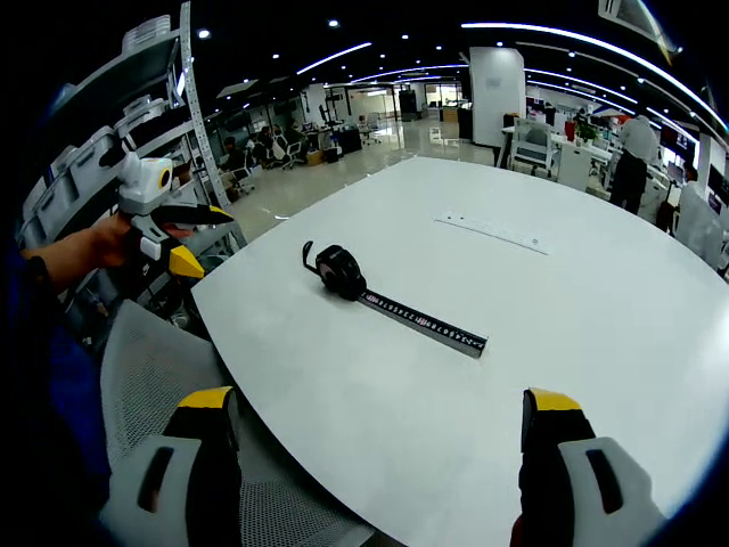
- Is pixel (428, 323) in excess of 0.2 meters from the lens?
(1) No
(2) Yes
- 2
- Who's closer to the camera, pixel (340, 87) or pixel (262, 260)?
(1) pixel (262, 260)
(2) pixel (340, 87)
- 1
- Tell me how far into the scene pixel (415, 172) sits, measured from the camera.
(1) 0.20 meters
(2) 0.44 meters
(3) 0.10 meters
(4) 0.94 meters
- 4
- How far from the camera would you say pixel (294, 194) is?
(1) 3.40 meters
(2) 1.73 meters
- 1
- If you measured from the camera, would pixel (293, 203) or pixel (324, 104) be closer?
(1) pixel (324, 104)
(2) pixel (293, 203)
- 2
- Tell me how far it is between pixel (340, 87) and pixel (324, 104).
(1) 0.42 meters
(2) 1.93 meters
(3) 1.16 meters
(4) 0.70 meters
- 4
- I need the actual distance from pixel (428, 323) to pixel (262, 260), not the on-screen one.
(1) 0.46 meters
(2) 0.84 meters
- 1
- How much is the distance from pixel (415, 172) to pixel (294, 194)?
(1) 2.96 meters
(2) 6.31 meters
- 1
